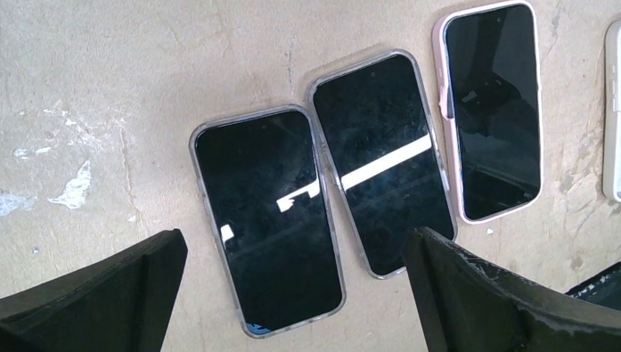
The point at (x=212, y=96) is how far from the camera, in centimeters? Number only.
22.6
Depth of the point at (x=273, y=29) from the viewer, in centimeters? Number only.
22.6
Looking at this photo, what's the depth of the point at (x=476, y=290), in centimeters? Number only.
9.0
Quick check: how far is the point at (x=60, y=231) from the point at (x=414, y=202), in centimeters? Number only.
22.3
